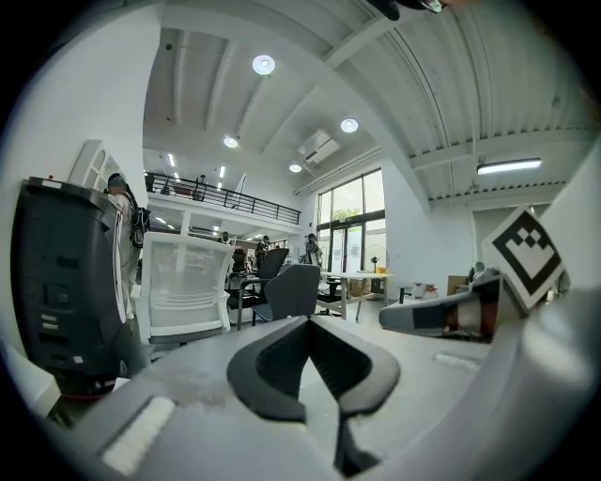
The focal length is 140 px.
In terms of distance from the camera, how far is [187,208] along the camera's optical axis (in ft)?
13.862

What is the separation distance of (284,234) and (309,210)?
1.568 metres

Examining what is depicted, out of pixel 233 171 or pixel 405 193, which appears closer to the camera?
pixel 405 193

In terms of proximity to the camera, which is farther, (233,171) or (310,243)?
(233,171)

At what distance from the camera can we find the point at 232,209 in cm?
492.5

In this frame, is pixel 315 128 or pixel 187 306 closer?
pixel 187 306

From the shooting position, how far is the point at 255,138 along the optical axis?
464.6cm

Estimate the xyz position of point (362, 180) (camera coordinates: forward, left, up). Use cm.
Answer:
(448.2, -208.5, 214.9)

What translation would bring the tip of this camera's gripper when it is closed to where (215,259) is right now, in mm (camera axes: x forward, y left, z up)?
(537, 450, -34)

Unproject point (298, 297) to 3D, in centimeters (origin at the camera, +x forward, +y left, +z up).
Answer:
(89.9, 3.2, -36.3)

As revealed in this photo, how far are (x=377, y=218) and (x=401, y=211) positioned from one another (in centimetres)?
75.6

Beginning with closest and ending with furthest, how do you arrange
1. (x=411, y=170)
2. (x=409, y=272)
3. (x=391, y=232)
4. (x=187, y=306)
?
(x=187, y=306) → (x=411, y=170) → (x=409, y=272) → (x=391, y=232)

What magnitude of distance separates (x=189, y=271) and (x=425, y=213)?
4.335 meters

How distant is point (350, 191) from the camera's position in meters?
4.910

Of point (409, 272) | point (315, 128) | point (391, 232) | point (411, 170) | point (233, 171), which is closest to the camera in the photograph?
point (411, 170)

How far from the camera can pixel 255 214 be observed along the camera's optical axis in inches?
210.73

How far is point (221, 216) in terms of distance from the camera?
4790 millimetres

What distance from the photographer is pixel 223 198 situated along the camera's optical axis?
510.3cm

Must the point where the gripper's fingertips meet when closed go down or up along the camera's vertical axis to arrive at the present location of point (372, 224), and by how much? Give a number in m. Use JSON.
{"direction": "up", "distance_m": 0.633}

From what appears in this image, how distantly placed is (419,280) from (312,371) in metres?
3.755

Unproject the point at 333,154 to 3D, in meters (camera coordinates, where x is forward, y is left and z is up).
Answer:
(4.916, -1.198, 3.422)

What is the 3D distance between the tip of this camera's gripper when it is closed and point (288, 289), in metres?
0.786

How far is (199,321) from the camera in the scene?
578mm

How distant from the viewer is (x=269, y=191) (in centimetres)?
603.2

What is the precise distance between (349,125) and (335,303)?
14.253ft

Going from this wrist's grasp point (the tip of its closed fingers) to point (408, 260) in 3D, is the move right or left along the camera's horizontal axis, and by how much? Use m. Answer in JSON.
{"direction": "right", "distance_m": 2.650}

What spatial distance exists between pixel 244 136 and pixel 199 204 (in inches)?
122.39
